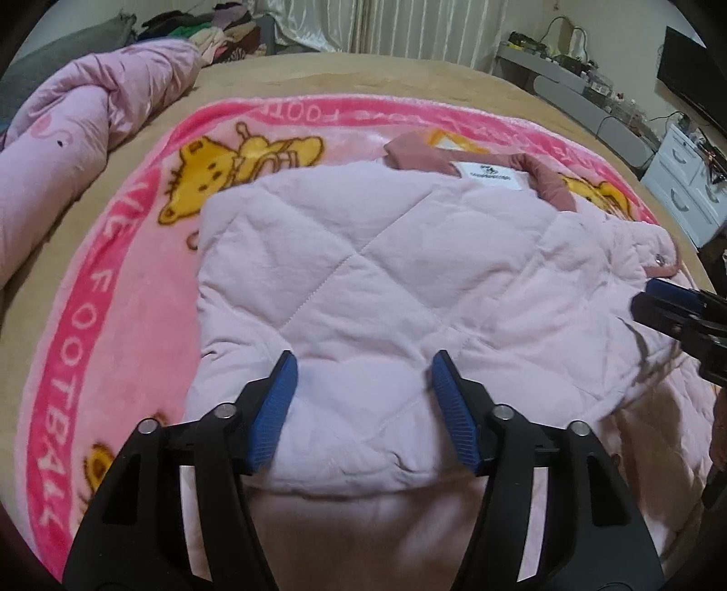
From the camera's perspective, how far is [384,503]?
100 mm

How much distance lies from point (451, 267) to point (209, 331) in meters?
0.120

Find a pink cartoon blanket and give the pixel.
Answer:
[113,272]

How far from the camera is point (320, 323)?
0.396ft

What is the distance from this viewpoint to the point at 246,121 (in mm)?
326

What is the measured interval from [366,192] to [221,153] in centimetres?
27.3

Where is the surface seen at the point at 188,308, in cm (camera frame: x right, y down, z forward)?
(-13.7, 1.5, 19.0)

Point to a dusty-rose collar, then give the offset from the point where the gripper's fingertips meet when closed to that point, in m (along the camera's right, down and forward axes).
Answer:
(550, 181), offset (0.228, -0.166, 0.135)

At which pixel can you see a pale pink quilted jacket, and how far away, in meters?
(363, 282), 0.129 meters

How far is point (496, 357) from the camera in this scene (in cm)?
11.2

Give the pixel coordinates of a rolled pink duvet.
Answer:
(77,132)

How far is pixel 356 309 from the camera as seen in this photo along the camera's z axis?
12.2cm

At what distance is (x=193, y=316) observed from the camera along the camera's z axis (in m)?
0.186

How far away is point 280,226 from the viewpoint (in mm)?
142

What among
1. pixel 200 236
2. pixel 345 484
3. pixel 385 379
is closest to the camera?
pixel 345 484

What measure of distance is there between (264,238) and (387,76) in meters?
0.806

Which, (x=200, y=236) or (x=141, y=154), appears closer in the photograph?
(x=200, y=236)

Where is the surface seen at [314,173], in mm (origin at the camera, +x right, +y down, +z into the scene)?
(-30, -73, 163)

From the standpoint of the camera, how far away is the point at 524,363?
0.356 feet

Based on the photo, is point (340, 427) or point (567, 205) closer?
point (340, 427)

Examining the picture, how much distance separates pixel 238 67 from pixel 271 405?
1337 millimetres
